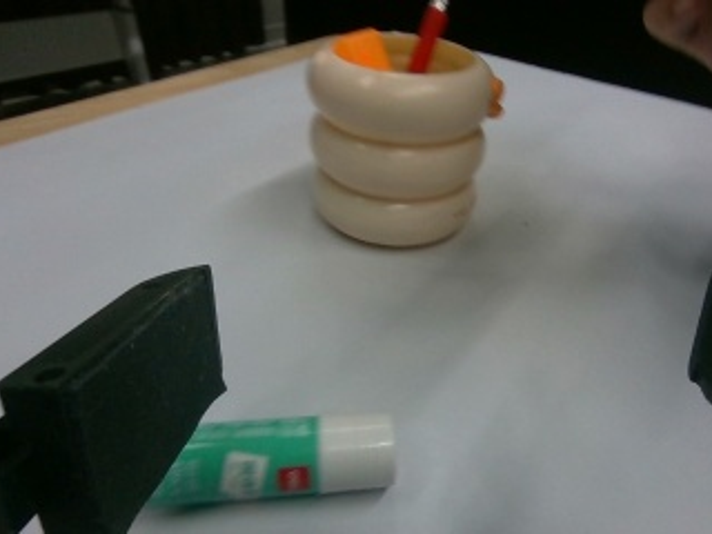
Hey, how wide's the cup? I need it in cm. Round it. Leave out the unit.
10

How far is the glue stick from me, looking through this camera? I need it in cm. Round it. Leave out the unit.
15

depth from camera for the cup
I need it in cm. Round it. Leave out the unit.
24

